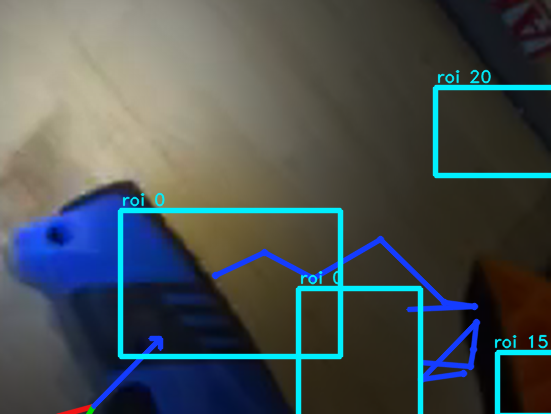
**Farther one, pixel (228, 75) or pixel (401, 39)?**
Pixel (401, 39) is the farther one.

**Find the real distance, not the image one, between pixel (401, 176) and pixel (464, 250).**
Just about 4.3 cm.

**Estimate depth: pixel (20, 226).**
Roughly 30.2 cm from the viewpoint.

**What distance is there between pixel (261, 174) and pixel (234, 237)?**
approx 2.8 cm

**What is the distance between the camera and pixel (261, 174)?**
I'd estimate 36.3 cm.

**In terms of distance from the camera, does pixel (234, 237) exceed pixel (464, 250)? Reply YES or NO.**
NO

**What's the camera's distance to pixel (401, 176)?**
It's 40.5 cm away.

